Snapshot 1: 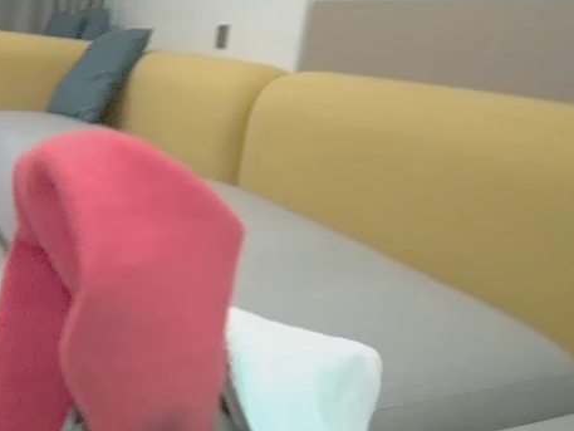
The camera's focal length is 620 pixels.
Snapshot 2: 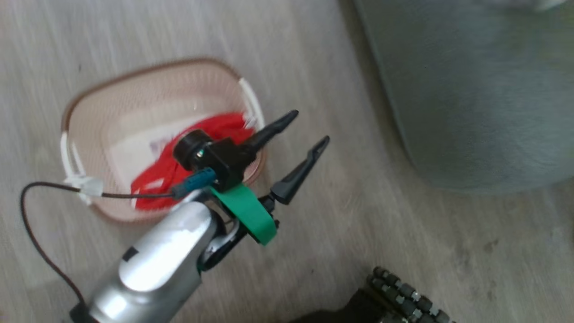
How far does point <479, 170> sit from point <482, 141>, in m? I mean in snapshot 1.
0.05
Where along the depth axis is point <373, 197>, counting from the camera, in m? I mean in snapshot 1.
1.47
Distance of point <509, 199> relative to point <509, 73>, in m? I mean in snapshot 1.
0.45
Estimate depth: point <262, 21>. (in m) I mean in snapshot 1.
2.56
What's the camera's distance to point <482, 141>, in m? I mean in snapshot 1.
1.25
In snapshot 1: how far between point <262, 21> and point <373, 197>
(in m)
1.35
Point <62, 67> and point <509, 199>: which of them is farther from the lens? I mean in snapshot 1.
point <62, 67>
